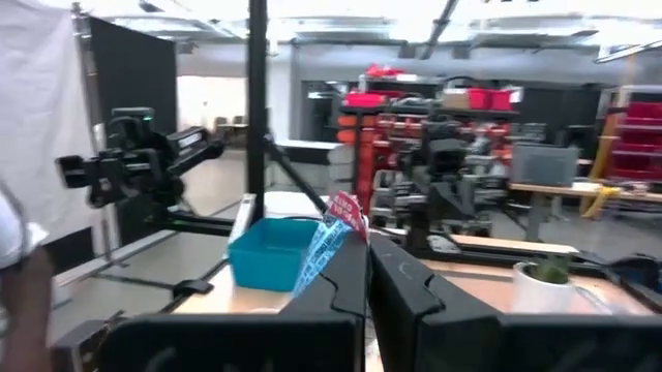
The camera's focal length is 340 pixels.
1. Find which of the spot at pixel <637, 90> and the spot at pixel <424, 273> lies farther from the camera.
The spot at pixel <637, 90>.
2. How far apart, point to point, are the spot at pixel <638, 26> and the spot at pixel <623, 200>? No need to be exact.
~11 ft.
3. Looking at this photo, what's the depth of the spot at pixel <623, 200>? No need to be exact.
~7 ft.
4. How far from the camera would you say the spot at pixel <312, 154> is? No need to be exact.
~15 ft.
